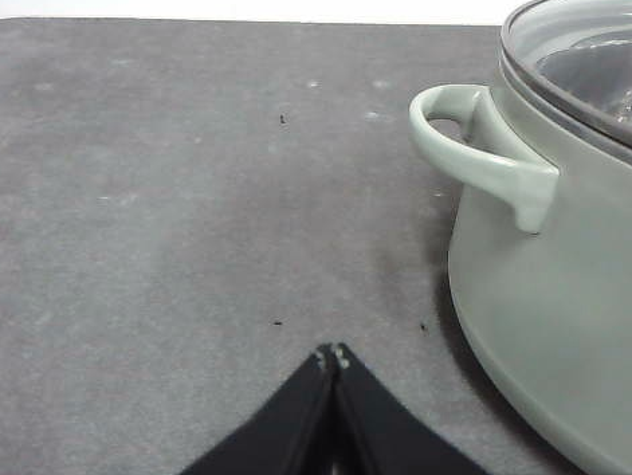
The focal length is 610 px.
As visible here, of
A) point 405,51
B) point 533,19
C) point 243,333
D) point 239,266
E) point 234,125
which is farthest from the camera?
point 405,51

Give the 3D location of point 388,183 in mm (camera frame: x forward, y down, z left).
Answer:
(428, -38, -51)

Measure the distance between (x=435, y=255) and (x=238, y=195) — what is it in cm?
13.9

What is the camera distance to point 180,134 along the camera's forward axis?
48.4cm

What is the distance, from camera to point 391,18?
75.3 centimetres

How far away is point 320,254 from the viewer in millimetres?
360

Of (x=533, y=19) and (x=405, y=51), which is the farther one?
(x=405, y=51)

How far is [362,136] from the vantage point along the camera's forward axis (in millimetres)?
488

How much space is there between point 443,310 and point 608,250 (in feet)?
0.47

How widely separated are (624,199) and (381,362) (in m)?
0.15

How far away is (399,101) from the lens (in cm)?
54.5

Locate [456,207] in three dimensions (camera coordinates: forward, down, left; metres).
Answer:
(0.403, -0.020, -0.094)

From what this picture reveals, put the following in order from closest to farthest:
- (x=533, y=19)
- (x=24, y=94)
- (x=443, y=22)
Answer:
(x=533, y=19), (x=24, y=94), (x=443, y=22)

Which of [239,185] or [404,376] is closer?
[404,376]

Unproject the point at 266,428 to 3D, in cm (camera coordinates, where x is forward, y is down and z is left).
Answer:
(9.2, 2.9, 0.7)

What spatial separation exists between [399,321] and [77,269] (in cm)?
18.1

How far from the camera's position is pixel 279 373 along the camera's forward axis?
0.28 meters

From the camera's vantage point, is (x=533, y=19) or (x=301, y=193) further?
(x=301, y=193)

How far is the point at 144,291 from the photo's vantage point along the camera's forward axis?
0.33 m

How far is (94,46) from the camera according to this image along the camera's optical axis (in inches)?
25.68

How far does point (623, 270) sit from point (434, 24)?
0.62m

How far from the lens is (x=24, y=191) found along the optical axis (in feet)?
1.34

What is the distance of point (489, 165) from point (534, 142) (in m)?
0.02
